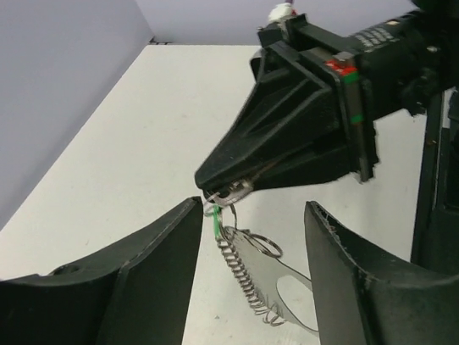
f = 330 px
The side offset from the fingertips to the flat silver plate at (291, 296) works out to 4.2 centimetres right.
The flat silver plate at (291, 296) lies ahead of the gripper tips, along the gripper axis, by 6.3 centimetres.
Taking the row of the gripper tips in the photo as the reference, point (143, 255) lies below it.
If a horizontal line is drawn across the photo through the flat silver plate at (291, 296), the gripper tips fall above it.
